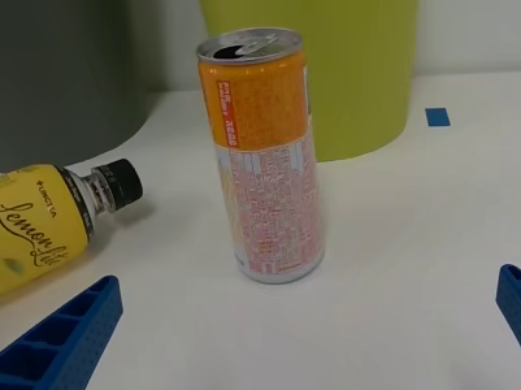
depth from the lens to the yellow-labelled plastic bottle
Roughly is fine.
Approximately 28 centimeters.

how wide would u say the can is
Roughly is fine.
Approximately 5 centimeters.

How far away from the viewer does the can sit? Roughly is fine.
Approximately 23 centimeters.

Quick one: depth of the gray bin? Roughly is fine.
Approximately 41 centimeters.

